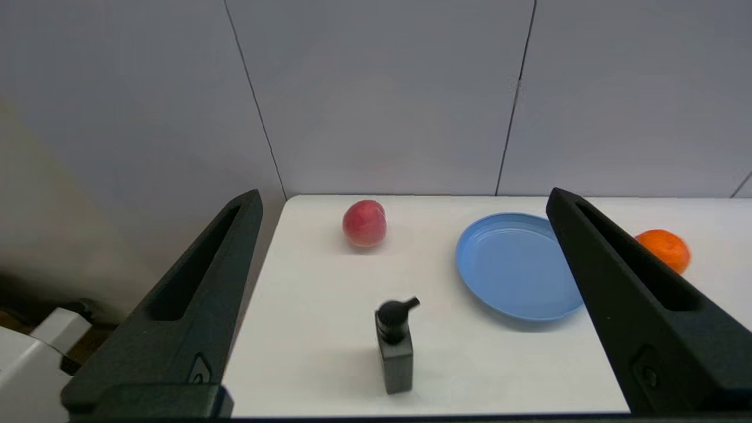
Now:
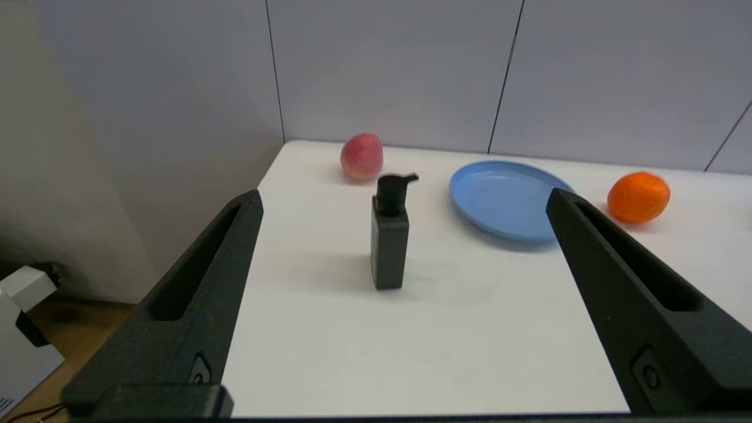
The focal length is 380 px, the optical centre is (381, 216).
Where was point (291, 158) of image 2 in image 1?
[293, 221]
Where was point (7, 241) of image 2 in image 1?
[38, 286]
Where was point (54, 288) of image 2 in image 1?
[89, 325]
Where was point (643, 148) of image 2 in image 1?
[662, 181]
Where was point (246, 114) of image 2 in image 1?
[243, 176]
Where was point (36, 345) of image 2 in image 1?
hidden
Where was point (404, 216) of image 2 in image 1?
[407, 341]
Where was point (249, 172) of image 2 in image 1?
hidden
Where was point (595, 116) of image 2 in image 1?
[609, 155]
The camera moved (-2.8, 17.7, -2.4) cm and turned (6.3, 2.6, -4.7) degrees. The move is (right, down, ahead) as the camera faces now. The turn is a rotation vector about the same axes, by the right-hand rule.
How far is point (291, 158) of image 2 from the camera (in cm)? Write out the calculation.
Match in image 1: (293, 221)
Lens distortion: small
Without the rotation = (293, 221) rotated by (-6.3, -2.6, 4.7) degrees = (272, 255)
Shift in y = 255 - 158 = 97 px
Pixels from centre = 255 - 216 = 39 px
Depth = (focal length * move down - pixels from centre * move ahead) / shift = (380 * 17.7 - 39 * (-2.4)) / 97 = (6726 - (-93.6)) / 97 = 6819.6 / 97 = 70.3 cm
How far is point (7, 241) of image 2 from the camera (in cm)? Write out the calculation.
Match in image 1: (38, 286)
Lens distortion: small
Without the rotation = (38, 286) rotated by (-6.3, -2.6, 4.7) degrees = (-10, 303)
Shift in y = 303 - 241 = 62 px
Pixels from centre = 303 - 216 = 87 px
Depth = (focal length * move down - pixels from centre * move ahead) / shift = (380 * 17.7 - 87 * (-2.4)) / 62 = (6726 - (-208.8)) / 62 = 6934.8 / 62 = 111.9 cm
